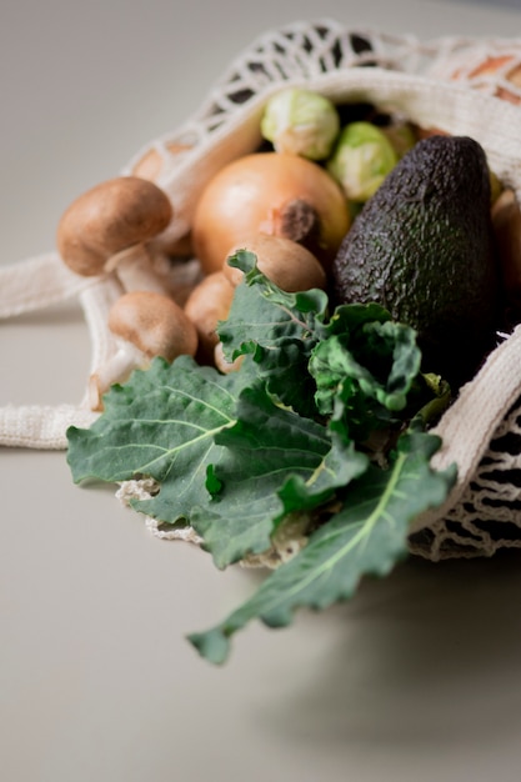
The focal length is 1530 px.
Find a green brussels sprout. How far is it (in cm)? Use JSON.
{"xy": [300, 123], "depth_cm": 72.1}
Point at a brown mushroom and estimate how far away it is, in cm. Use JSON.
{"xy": [143, 337], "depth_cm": 65.4}
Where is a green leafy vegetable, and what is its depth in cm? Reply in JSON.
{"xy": [281, 446], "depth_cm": 56.9}
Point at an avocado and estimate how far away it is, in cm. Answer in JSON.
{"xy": [430, 255], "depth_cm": 61.4}
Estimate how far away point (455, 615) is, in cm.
57.6
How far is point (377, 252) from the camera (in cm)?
62.3
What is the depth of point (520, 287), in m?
0.657
